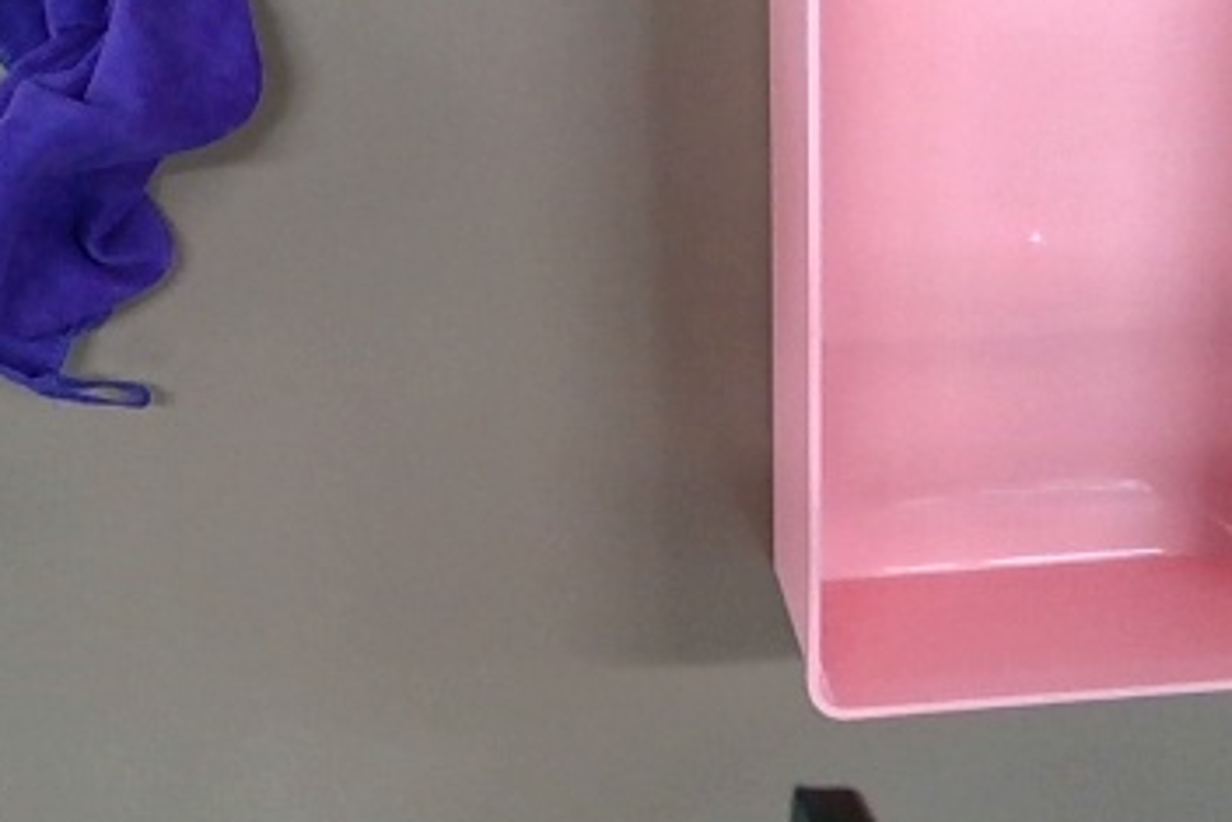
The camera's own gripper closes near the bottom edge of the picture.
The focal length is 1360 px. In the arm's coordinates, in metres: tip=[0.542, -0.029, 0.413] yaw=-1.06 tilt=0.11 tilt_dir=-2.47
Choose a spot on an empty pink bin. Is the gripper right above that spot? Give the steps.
Empty pink bin: pixel (789, 281)
Going straight down, the gripper lands at: (441, 243)
Gap right in the image ≈ 0.135 m
Gap up in the image ≈ -0.008 m
Image right, in the arm's axes = (cos(yaw), sin(yaw)) = (cos(-1.06), sin(-1.06)) = (0.489, -0.872)
Image up, in the arm's axes = (-sin(yaw), cos(yaw)) = (0.872, 0.489)
Move = gap right × image right + gap up × image up = 0.135 × (0.489, -0.872) + (-0.008) × (0.872, 0.489) = (0.059, -0.122) m
New position = tip + move = (0.542, -0.029) + (0.059, -0.122) = (0.601, -0.151) m
Distance to move = √(0.059² + (-0.122)²) = 0.136 m
Lined up (within 0.02 m)? 0.136 ≥ 0.02, so no
